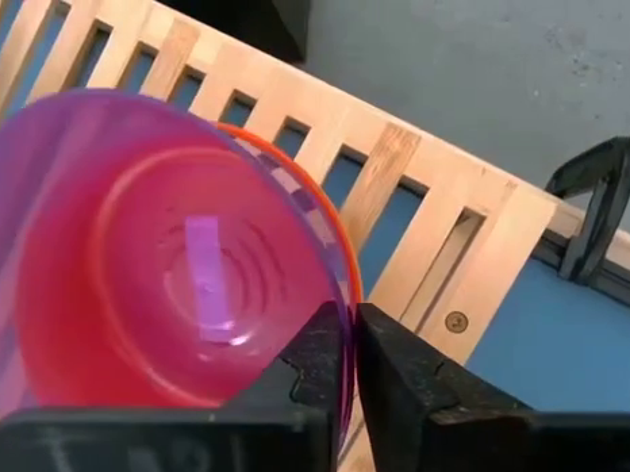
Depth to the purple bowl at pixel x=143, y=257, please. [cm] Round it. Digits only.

14

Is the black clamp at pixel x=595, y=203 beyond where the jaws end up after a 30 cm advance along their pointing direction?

No.

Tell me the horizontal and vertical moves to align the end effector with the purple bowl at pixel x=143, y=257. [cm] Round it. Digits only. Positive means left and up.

[6, 0]

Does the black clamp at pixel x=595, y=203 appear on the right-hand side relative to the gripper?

Yes.

